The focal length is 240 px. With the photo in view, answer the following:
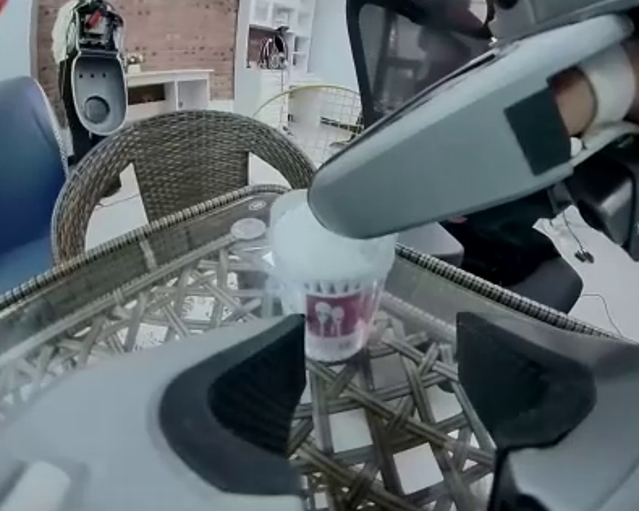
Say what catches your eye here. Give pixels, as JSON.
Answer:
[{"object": "white lid", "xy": [327, 246]}, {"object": "cotton swab container", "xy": [337, 317]}]

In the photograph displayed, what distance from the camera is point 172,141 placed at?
52.9cm

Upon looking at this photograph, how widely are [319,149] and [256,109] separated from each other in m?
0.92

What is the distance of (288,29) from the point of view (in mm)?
2216

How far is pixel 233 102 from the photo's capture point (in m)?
2.77

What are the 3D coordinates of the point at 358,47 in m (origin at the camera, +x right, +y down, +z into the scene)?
(0.062, -0.461, 0.415)

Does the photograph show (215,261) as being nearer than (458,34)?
Yes

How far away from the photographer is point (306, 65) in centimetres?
288.7

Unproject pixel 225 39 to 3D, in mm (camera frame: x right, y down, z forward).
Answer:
(-1289, -2395, 2183)

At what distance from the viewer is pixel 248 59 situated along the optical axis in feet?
7.76

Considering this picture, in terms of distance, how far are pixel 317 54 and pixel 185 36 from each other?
1.88 meters

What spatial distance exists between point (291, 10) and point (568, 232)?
3973 mm

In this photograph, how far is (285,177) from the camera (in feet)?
1.84

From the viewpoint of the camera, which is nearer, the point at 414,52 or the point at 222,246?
the point at 222,246

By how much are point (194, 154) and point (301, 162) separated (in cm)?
27.4

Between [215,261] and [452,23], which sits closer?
[215,261]

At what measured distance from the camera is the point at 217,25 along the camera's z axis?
2.01m

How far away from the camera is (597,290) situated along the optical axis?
0.94 metres
